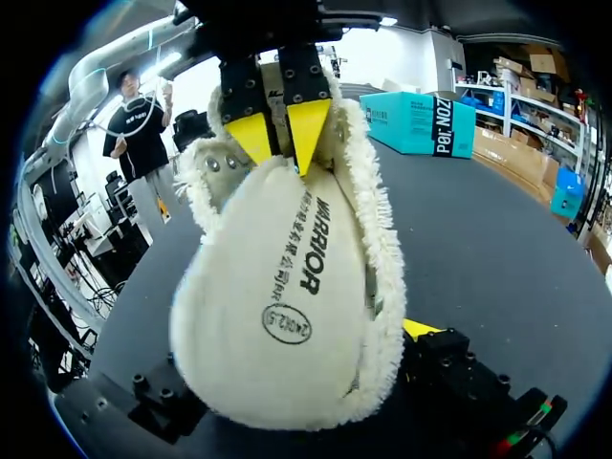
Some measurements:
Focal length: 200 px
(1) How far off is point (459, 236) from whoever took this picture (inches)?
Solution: 6.5 in
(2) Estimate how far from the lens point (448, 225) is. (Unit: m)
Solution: 0.179 m
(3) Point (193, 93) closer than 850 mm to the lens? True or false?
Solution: false
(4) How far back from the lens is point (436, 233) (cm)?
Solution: 17.1 cm
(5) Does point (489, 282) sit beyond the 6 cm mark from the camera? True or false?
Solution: true
